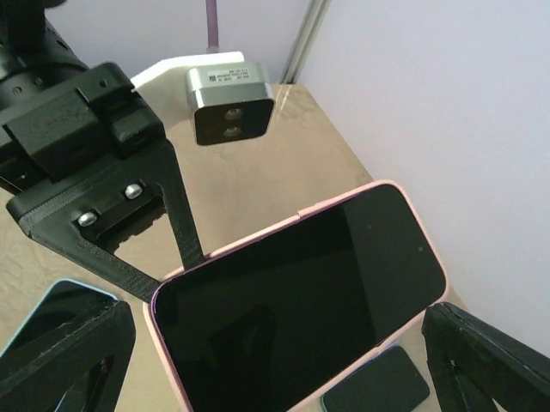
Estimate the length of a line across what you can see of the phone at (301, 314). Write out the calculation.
Actual size ~ 7.7 cm
Edges: (261, 231), (335, 383)
Size in pixels = sqrt((335 - 261)**2 + (383 - 231)**2) = 169 px
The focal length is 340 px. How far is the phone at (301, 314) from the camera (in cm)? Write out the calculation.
Distance = focal length * actual size / size in pixels = 340 * 7.7 / 169 = 15.5 cm
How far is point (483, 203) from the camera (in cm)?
50.2
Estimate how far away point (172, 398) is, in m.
0.35
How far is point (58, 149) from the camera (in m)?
0.12
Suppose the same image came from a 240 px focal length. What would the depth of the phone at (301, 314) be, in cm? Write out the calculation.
Distance = focal length * actual size / size in pixels = 240 * 7.7 / 169 = 10.9 cm
